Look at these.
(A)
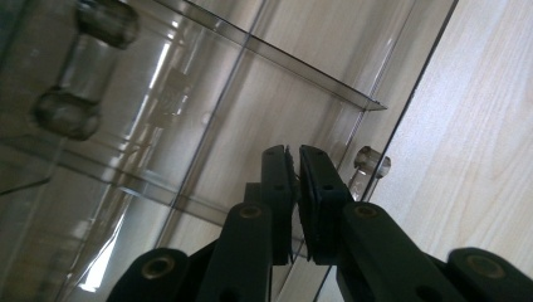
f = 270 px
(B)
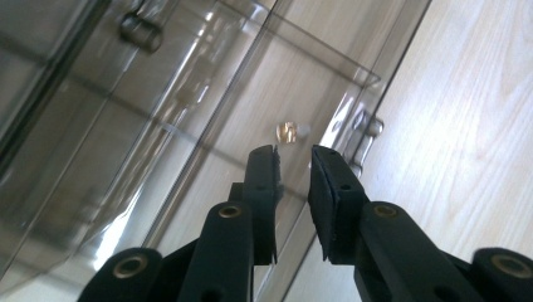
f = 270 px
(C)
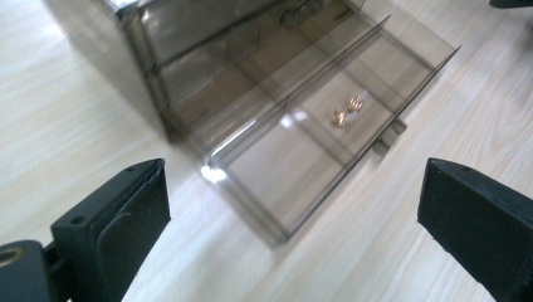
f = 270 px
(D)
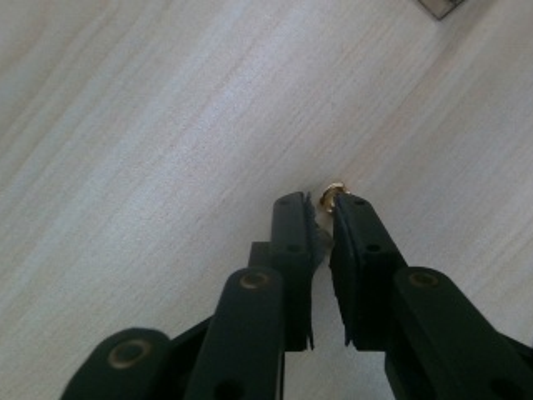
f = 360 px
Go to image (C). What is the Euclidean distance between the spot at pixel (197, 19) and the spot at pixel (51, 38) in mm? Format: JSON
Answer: {"estimate_mm": 151}
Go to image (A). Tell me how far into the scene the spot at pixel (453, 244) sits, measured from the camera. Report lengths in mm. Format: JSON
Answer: {"estimate_mm": 146}
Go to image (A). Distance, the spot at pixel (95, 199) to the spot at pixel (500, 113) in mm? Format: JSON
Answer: {"estimate_mm": 203}
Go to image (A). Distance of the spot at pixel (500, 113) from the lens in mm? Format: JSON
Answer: {"estimate_mm": 142}
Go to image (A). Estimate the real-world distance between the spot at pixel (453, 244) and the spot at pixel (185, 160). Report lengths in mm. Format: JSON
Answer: {"estimate_mm": 147}
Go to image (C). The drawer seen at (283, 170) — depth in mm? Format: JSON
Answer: {"estimate_mm": 191}
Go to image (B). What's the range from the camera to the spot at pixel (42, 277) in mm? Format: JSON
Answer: {"estimate_mm": 131}
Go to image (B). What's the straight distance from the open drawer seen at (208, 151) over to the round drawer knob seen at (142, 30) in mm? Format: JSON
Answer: {"estimate_mm": 67}
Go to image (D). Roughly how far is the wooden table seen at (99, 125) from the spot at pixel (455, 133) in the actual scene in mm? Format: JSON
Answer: {"estimate_mm": 111}
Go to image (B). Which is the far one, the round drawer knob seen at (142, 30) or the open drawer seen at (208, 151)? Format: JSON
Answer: {"estimate": "open drawer"}
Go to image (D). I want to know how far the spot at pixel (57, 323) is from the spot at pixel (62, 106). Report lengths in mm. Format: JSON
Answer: {"estimate_mm": 67}
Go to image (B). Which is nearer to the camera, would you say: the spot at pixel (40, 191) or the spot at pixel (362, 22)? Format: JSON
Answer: {"estimate": "spot at pixel (40, 191)"}
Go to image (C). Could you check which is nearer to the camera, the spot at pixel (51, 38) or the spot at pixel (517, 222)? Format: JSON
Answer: {"estimate": "spot at pixel (517, 222)"}
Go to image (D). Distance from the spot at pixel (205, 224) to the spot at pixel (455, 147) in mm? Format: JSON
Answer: {"estimate_mm": 83}
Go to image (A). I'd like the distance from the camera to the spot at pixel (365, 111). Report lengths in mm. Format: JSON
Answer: {"estimate_mm": 132}
